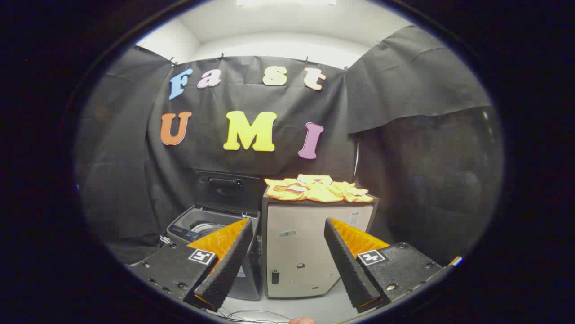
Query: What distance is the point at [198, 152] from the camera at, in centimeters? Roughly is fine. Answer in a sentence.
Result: The point at [198, 152] is at a depth of 91 cm.
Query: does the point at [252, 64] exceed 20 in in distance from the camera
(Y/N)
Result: Y.
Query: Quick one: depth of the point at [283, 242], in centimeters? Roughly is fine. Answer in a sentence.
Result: Relative to the camera, the point at [283, 242] sits at a depth of 40 cm.
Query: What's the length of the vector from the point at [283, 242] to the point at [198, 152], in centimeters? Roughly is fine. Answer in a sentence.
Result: The actual distance between the point at [283, 242] and the point at [198, 152] is close to 92 cm.
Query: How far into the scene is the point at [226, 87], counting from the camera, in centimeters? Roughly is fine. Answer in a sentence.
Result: The camera is separated from the point at [226, 87] by 88 cm.
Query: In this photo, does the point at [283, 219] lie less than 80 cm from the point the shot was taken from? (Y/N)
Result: Y.
